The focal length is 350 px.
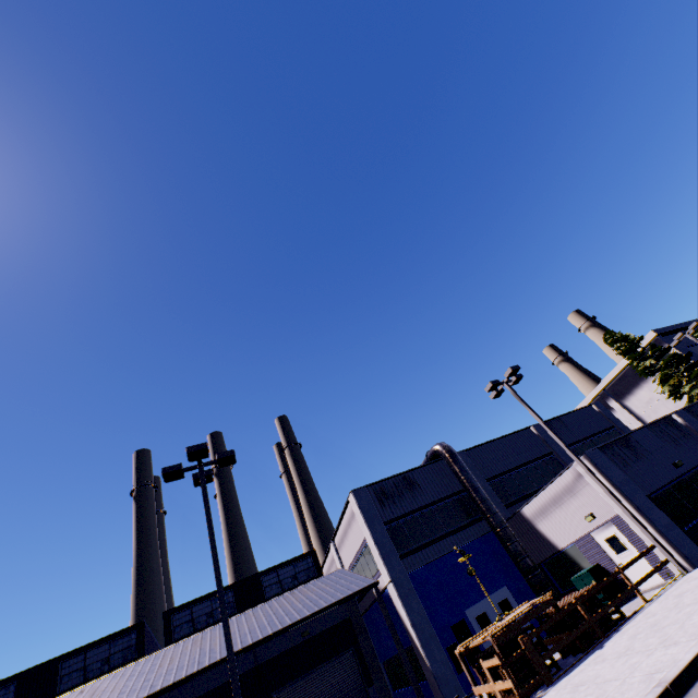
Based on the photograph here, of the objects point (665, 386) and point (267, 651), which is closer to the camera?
point (267, 651)

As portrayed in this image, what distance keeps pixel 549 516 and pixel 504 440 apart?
8.30 m

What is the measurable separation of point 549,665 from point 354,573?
13129 millimetres

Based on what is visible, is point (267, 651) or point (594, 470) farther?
point (267, 651)

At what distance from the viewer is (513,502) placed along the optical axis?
892 inches

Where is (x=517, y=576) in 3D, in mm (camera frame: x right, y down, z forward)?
(9332, 12593, 19328)

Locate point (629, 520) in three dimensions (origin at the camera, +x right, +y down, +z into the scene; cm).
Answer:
(1179, 721, 1466)

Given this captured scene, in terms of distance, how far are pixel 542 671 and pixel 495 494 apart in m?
12.9

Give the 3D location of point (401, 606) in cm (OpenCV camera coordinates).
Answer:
(261, 1271, 1720)

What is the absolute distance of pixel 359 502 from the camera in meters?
20.6

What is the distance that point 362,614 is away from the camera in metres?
22.4

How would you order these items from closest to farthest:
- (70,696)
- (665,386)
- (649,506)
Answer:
(649,506) → (70,696) → (665,386)

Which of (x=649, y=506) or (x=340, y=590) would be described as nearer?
(x=649, y=506)

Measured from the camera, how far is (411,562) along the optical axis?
18.9 meters

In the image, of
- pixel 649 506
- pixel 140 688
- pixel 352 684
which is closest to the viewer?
pixel 649 506

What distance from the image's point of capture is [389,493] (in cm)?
2159

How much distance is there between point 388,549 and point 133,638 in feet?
59.1

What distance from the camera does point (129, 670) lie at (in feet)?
60.3

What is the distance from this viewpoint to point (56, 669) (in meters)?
20.7

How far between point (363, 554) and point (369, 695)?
7299 mm

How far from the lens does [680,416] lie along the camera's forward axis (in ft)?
63.0

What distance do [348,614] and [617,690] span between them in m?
19.2

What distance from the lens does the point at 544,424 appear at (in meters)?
17.1
